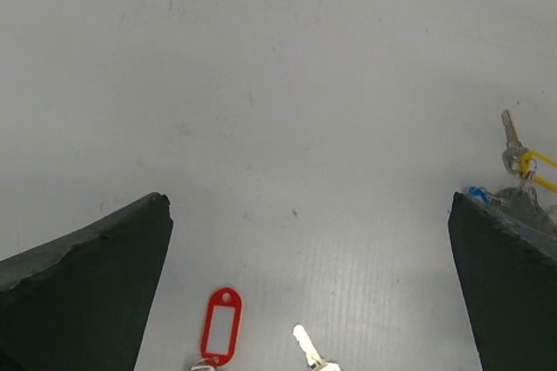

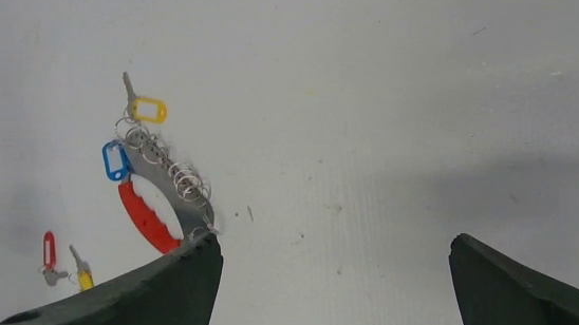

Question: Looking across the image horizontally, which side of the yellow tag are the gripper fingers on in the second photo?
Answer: right

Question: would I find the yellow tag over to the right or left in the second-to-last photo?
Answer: right

